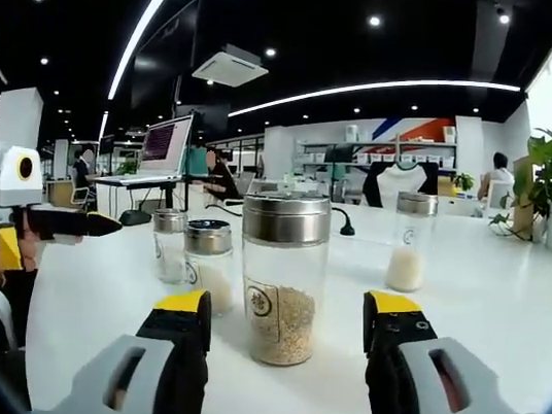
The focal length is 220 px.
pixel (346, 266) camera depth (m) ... 0.314
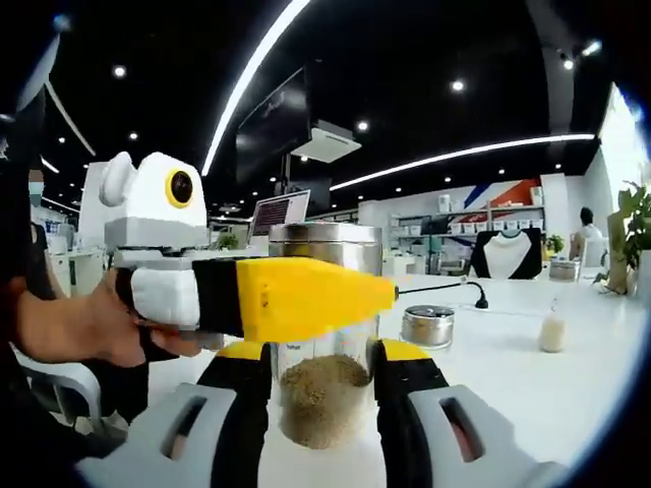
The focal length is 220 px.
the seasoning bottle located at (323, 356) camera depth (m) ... 0.077
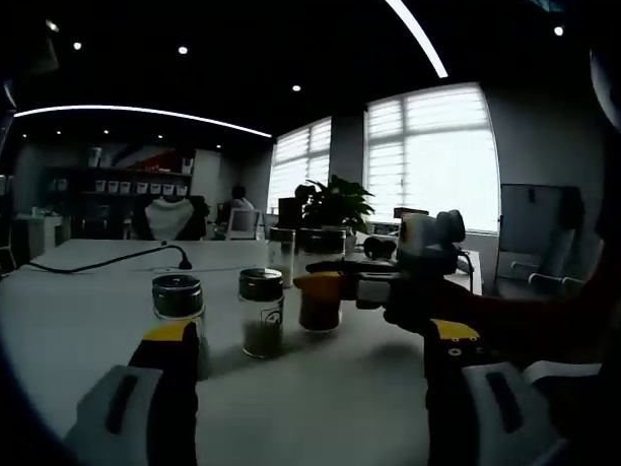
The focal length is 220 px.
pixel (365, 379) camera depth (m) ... 0.162
